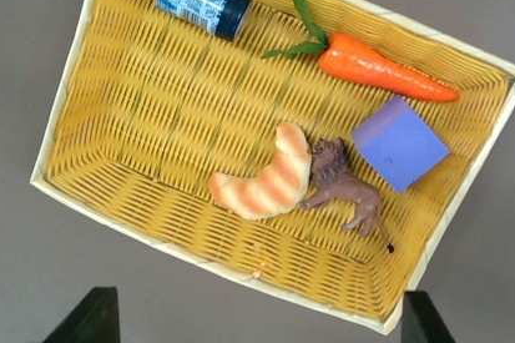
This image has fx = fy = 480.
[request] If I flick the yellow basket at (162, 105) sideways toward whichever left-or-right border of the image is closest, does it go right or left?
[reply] left
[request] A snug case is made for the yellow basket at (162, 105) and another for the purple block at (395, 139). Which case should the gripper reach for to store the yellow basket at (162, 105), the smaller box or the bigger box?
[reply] the bigger box
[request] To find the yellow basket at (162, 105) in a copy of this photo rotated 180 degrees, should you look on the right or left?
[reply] right
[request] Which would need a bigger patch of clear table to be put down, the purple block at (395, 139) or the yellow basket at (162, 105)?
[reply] the yellow basket
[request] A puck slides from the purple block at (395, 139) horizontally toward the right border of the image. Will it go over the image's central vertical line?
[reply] no
